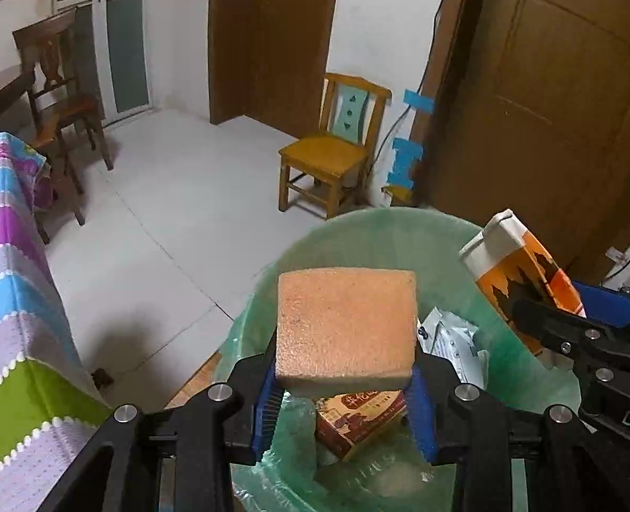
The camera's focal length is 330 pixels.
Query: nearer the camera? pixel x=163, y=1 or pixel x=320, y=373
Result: pixel x=320, y=373
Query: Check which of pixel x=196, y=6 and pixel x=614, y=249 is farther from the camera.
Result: pixel x=196, y=6
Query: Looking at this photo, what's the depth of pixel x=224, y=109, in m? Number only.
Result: 1.83
